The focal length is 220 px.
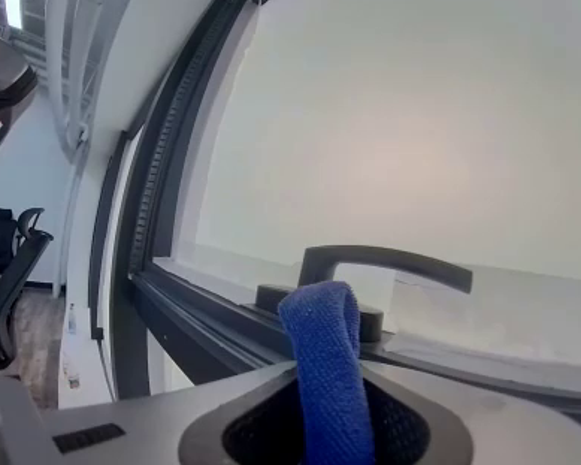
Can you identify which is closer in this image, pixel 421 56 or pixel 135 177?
pixel 421 56

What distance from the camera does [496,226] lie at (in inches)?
4.36

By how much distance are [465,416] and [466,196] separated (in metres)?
0.139

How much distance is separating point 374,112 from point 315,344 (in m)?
0.209

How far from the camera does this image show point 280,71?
33.2cm

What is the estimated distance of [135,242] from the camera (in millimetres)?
413

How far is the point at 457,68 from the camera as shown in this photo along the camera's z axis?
14.3cm

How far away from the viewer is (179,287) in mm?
274

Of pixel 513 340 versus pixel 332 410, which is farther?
pixel 513 340

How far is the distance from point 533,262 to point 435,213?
76mm

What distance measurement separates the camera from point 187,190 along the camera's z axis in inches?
18.30

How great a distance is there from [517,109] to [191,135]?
53.9cm

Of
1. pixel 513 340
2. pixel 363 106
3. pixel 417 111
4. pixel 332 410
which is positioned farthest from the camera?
pixel 363 106

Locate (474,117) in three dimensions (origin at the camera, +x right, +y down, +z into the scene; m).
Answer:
(0.137, -0.094, 0.130)

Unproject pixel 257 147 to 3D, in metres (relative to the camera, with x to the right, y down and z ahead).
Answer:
(-0.049, -0.122, 0.319)

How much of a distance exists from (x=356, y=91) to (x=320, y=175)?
0.101 meters

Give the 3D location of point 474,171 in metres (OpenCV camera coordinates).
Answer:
(0.129, -0.048, 0.126)

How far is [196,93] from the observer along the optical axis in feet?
1.521

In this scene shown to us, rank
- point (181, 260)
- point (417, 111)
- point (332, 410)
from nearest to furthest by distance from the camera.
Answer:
point (332, 410) → point (417, 111) → point (181, 260)

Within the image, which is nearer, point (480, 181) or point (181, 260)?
point (480, 181)

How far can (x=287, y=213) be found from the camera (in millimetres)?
250

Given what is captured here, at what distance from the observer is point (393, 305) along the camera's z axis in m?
0.152

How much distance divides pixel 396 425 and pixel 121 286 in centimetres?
52.6
